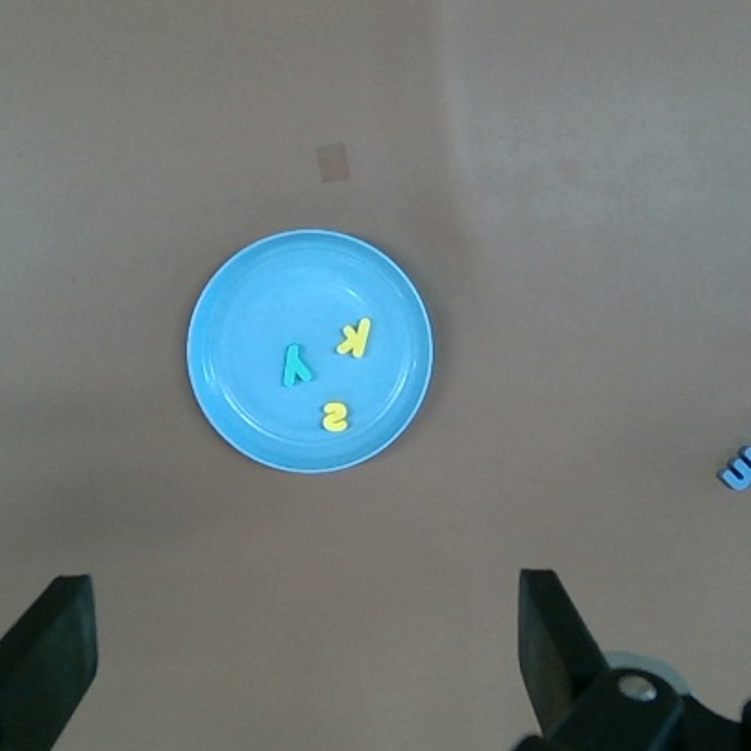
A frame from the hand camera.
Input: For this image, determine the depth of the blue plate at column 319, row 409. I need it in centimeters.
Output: 60.3 cm
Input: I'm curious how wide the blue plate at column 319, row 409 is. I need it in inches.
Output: 7.8 in
